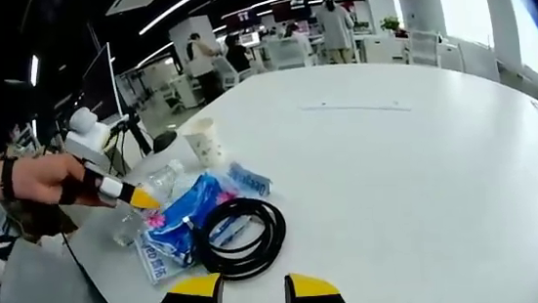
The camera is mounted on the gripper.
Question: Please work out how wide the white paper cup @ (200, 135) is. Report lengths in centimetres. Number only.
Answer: 5.5

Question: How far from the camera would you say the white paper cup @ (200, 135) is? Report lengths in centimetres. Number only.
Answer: 36.1

